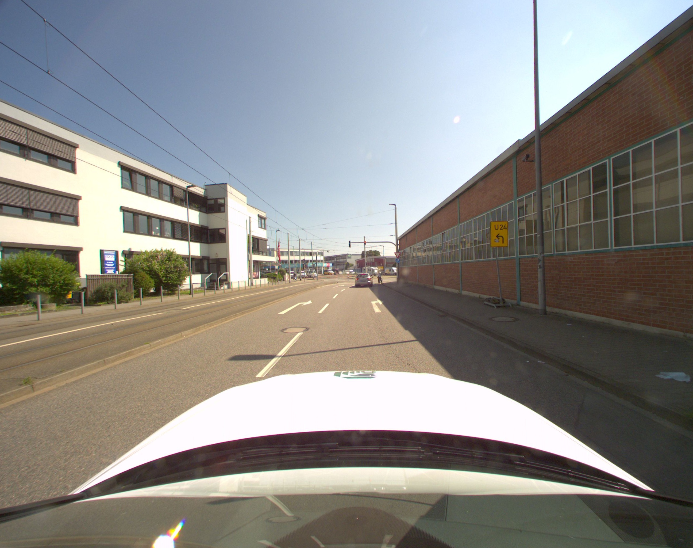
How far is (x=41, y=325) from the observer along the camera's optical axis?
877 cm

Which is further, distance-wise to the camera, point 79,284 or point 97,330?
point 79,284

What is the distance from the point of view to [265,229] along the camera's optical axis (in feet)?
138

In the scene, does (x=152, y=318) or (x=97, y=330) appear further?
(x=152, y=318)

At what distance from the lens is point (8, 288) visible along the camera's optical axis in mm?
11919

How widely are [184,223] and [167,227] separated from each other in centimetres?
160

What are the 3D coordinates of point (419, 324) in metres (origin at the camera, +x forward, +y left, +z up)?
(7.48, -1.96, -1.50)

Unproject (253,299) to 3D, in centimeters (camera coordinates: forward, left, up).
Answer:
(1544, 582, -158)

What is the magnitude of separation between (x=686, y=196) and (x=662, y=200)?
37 cm

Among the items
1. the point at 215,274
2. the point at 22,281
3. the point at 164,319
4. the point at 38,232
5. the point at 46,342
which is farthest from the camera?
the point at 215,274

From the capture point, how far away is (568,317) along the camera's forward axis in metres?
6.67

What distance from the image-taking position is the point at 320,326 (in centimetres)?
755

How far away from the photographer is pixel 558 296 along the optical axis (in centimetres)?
724

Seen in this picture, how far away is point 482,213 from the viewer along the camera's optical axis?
11.4 meters

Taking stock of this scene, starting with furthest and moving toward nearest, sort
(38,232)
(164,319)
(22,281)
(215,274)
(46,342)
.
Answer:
(215,274), (38,232), (22,281), (164,319), (46,342)

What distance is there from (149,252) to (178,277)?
2.98 metres

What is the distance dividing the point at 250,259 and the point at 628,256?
35.3 m

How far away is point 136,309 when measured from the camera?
12776 mm

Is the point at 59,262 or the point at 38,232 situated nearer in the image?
the point at 59,262

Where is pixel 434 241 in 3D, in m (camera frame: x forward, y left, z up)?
(18.41, -5.87, 2.15)

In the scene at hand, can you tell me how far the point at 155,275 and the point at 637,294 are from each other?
24626mm

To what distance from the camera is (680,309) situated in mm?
4496

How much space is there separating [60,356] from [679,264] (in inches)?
444
